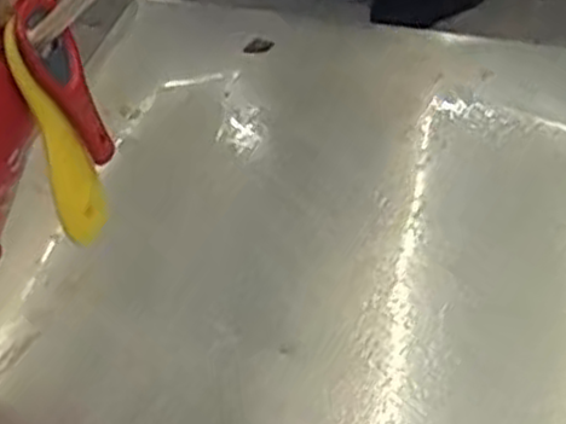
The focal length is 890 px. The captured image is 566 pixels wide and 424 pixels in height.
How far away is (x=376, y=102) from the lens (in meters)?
0.813

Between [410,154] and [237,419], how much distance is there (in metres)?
0.294

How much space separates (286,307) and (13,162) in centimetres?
23.7

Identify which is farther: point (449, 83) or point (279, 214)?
point (449, 83)

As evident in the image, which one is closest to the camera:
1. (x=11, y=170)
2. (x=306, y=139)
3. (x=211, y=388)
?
(x=11, y=170)

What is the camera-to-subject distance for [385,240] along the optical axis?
26.66 inches

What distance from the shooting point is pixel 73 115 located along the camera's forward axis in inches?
18.03

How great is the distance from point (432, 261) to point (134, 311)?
0.224 m

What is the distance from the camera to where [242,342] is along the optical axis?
595 millimetres

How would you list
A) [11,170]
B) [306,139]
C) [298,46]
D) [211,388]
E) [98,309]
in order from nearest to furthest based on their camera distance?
[11,170] → [211,388] → [98,309] → [306,139] → [298,46]

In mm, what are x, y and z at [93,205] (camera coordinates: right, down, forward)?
(-100, -3, 463)

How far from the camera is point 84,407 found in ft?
1.832

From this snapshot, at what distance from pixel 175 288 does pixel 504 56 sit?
43.1 cm

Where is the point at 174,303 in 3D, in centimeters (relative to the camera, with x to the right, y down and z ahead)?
(-7.7, 6.5, 62.6)

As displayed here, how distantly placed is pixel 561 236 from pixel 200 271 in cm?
28.0

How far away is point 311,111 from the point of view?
31.92 inches

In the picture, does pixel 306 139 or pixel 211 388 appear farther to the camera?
pixel 306 139

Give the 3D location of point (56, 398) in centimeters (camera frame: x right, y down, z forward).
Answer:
(-14.8, 12.1, 56.8)

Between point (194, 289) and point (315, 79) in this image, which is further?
point (315, 79)

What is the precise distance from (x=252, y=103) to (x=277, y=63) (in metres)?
0.059

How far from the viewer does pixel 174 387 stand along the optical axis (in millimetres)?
566

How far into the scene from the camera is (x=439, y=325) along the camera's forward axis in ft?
2.041

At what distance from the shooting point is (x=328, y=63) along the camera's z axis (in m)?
0.868
